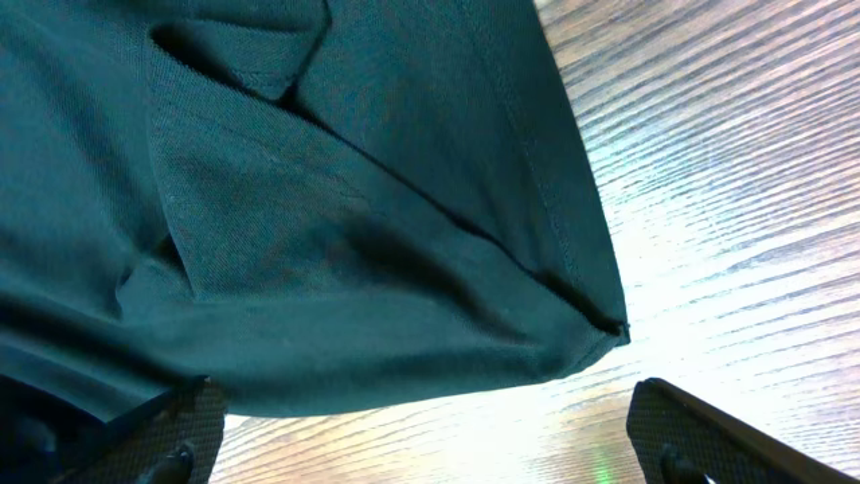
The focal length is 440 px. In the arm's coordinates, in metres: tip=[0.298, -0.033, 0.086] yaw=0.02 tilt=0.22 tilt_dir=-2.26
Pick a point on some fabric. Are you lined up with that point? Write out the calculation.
Fabric: at (303, 223)
Spot straight below the gripper: (461, 200)
Gap right in the image ~ -0.066 m
Gap up in the image ~ -0.016 m
Image right, in the arm's axes = (cos(yaw), sin(yaw)) = (cos(0.02), sin(0.02)) = (1.000, 0.020)
Image up, in the arm's axes = (-sin(yaw), cos(yaw)) = (-0.020, 1.000)
Move = gap right * image right + gap up * image up = -0.066 * (1.000, 0.020) + (-0.016) * (-0.020, 1.000) = (-0.066, -0.017) m
Goal = tip + move = (0.298, -0.033) + (-0.066, -0.017) = (0.232, -0.050) m
Distance to move = sqrt((-0.066)**2 + (-0.017)**2) = 0.068 m
Lined up (within 0.02 m)? 0.068 >= 0.02, so no
